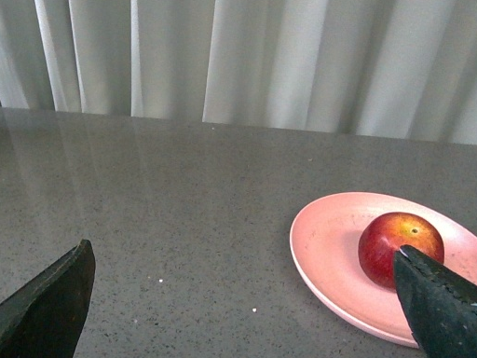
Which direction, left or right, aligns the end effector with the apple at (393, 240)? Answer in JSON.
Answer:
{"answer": "right"}
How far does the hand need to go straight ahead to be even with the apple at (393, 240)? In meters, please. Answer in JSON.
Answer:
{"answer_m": 0.208}
